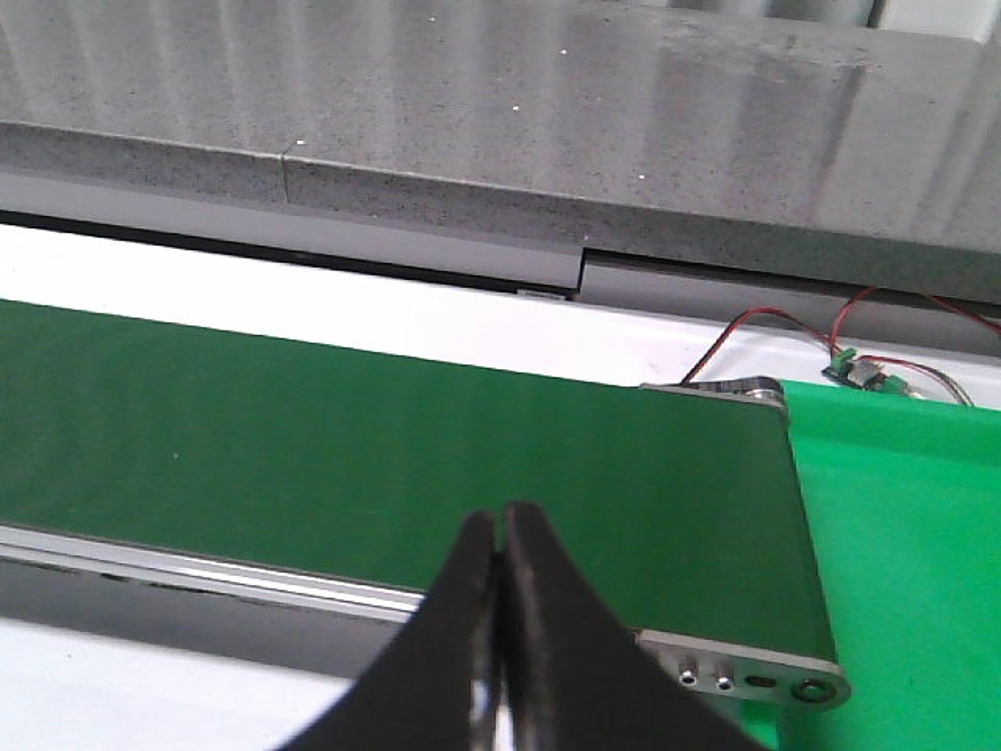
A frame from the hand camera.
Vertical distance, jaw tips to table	23.9 cm
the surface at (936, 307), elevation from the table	3.3 cm
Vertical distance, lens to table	33.5 cm
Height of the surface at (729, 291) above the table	2.4 cm
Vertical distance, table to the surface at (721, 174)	9.1 cm
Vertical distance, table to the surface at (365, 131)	9.4 cm
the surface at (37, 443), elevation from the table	7.0 cm
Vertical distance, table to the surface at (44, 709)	0.0 cm
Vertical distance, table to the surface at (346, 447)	6.9 cm
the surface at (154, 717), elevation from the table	0.0 cm
